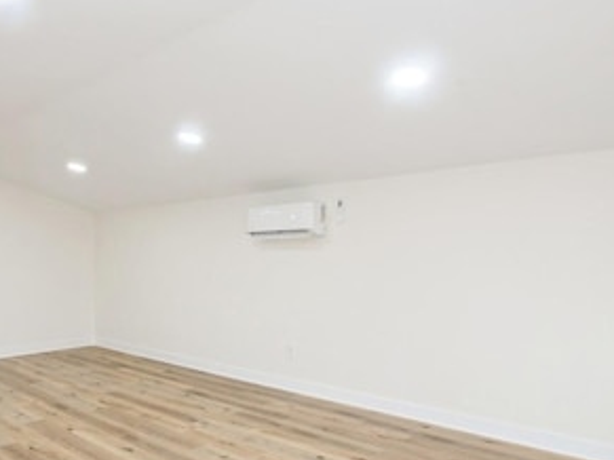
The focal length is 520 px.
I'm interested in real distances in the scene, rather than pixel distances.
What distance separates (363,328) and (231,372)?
1.68m

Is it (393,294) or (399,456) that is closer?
(399,456)

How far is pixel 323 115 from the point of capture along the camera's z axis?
350 centimetres

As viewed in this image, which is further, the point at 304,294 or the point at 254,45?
the point at 304,294

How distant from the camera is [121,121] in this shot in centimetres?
385

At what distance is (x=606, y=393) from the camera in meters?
3.46

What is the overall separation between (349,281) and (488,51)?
2.31 m

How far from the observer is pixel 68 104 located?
362 cm

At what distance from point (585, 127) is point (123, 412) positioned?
3683mm

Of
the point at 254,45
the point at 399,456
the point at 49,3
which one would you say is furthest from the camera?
the point at 399,456

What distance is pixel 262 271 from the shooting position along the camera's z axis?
5117mm

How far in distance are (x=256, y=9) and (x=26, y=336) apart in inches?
217

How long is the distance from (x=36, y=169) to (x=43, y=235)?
1.24m

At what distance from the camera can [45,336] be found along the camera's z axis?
6318 millimetres

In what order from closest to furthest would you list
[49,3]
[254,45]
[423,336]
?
[49,3] < [254,45] < [423,336]

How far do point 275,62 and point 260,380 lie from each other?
324cm

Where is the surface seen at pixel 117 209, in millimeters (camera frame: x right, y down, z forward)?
(-2569, -267, 6624)

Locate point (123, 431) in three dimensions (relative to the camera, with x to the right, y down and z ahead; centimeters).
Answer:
(-134, 145, 350)

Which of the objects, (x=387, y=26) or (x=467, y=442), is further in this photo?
(x=467, y=442)

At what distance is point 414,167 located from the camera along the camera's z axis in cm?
414

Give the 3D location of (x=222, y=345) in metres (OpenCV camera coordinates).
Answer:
(-0.94, 1.24, 5.45)

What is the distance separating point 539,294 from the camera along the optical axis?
3700 mm

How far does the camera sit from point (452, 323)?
158 inches
